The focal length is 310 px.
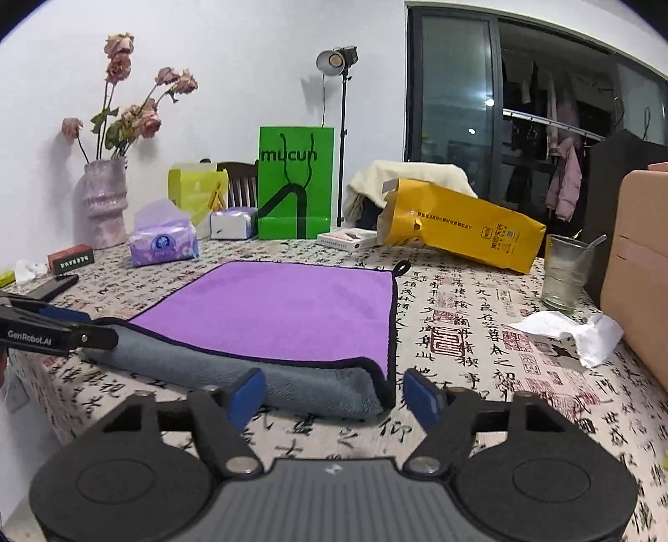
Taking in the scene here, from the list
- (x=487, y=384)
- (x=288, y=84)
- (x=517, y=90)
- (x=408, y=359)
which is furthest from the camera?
(x=517, y=90)

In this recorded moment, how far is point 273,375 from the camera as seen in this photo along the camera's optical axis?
0.21 metres

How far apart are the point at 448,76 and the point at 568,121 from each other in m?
1.66

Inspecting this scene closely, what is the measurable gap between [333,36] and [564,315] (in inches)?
85.33

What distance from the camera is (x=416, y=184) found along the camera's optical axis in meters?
0.49

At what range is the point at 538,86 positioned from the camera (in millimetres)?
2155

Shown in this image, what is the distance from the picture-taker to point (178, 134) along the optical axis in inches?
36.03

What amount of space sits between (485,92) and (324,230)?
6.367 ft

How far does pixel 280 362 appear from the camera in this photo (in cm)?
24.1

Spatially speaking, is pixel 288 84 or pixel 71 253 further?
pixel 288 84

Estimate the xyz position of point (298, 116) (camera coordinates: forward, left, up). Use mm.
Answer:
(1692, 236, 1152)

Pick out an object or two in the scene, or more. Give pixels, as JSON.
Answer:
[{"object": "glass", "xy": [564, 273]}]

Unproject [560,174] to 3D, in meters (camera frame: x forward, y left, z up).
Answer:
(2.259, -2.186, 1.218)

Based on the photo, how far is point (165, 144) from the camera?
2.860 ft

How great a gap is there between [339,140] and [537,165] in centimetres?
227.7

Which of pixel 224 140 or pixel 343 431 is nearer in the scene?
pixel 343 431

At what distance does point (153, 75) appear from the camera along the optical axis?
0.70 meters

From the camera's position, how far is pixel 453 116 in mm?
1826
